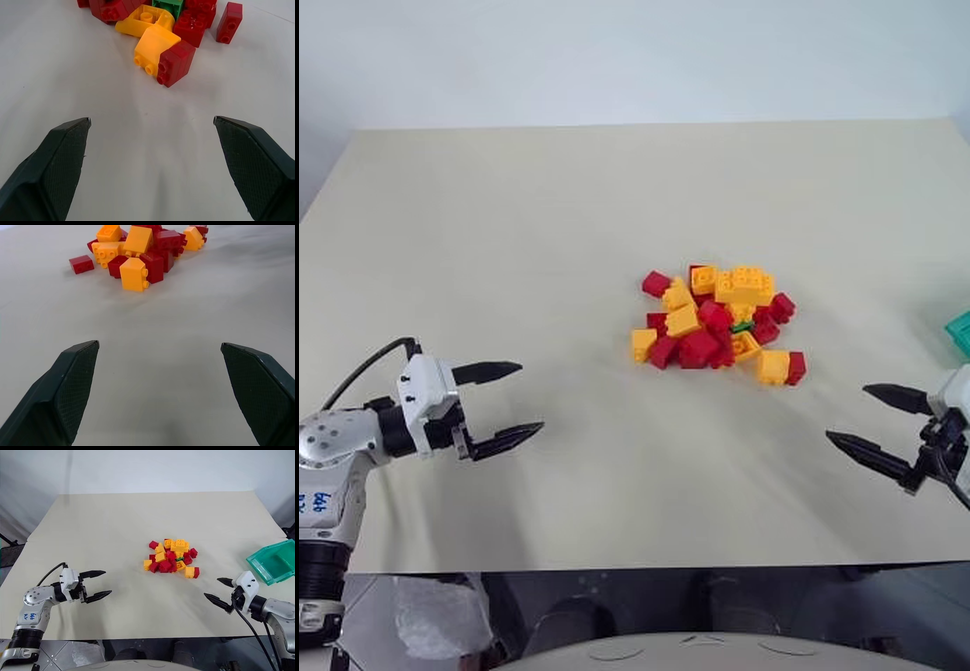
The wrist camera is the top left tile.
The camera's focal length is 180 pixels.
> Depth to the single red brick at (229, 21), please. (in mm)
The depth is 187 mm.
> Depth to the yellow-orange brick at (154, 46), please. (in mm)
The depth is 171 mm.
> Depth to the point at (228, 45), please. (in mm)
The depth is 210 mm.
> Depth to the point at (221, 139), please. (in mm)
The depth is 96 mm.
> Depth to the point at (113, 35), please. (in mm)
The depth is 214 mm.
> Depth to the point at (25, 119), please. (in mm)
The depth is 158 mm.
